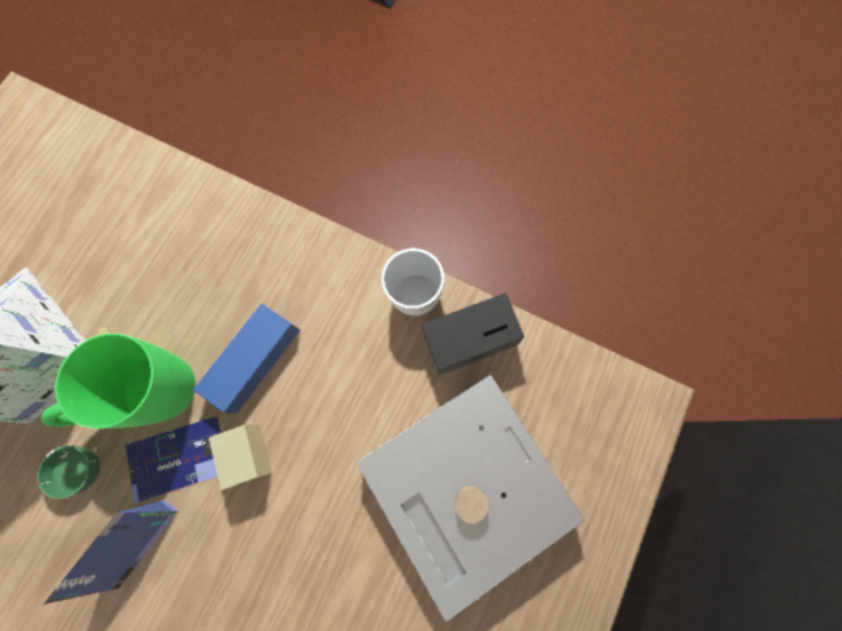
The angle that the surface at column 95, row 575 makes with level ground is 78 deg.
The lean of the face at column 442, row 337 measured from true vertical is 90 deg.
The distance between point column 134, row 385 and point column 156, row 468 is 3.2 inches.
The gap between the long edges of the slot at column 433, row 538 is 0.7 inches.
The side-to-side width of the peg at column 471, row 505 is 1.1 inches.
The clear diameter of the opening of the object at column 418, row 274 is 2.1 inches.
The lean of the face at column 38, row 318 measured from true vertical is 0 deg.
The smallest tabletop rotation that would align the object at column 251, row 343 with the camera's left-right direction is 56 deg.
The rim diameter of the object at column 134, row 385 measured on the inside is 2.9 inches.
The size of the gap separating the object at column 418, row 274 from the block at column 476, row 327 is 0.5 inches.
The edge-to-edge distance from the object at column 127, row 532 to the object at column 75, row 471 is 2.4 inches.
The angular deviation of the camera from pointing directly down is 12 deg.
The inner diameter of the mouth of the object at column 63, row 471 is 1.6 inches.
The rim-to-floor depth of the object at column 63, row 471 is 0.6 inches.
